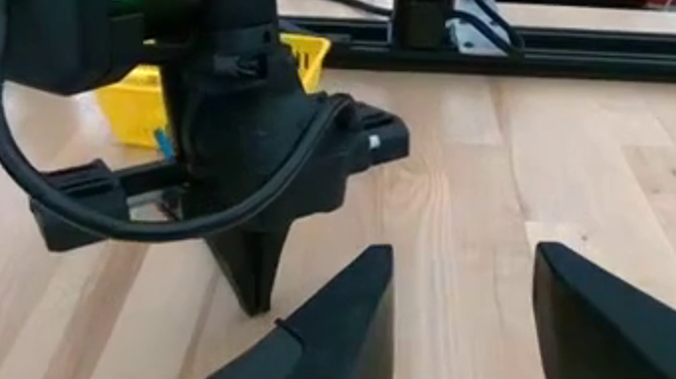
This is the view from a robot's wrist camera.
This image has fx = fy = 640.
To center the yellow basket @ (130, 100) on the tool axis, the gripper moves 201 millimetres to the left and 63 millimetres down.
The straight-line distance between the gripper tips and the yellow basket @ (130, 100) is 396 millimetres.
